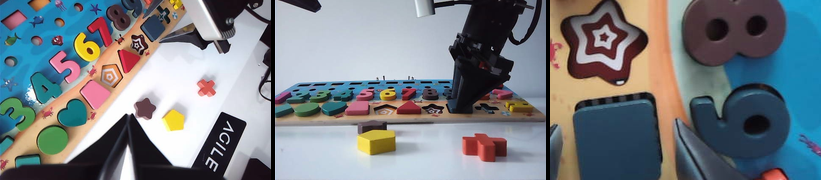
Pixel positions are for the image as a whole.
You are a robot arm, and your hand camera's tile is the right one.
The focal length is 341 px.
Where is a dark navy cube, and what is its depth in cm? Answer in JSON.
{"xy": [618, 143], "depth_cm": 13.8}
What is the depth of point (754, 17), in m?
0.132
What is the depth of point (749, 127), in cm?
14.2
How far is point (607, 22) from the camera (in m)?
0.140
